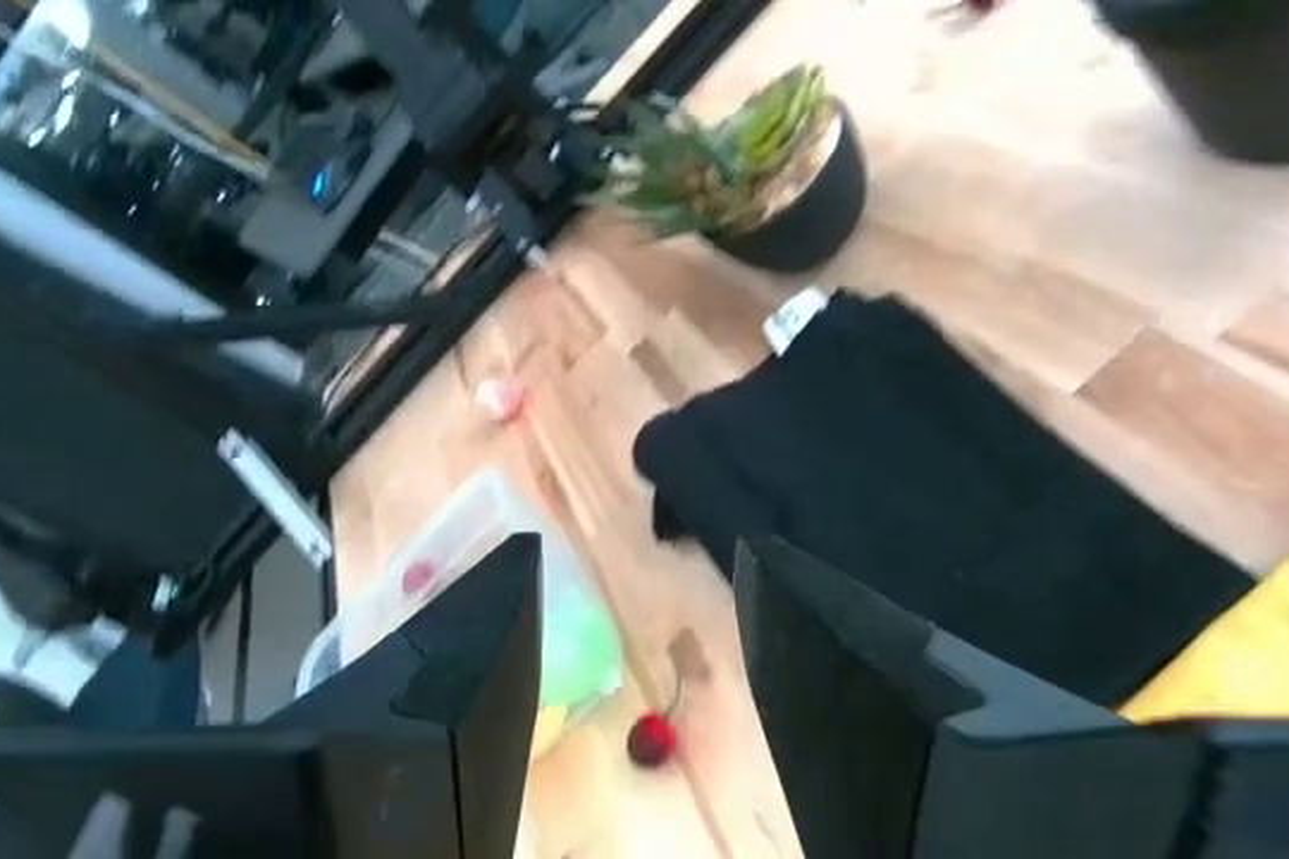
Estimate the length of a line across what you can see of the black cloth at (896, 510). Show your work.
Actual span ≈ 22.3 cm
Edge pixels: (734, 382), (1127, 693)
Span in pixels = sqrt((1127 - 734)^2 + (693 - 382)^2) = 501 px
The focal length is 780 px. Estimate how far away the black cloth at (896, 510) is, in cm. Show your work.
Depth = focal length * actual span / span in pixels = 780 * 22.3 / 501 = 34.7 cm
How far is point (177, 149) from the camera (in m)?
3.25
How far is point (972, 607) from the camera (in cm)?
28.0
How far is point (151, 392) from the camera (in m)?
0.67
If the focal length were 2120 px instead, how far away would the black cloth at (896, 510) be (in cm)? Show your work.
Depth = focal length * actual span / span in pixels = 2120 * 22.3 / 501 = 94.4 cm
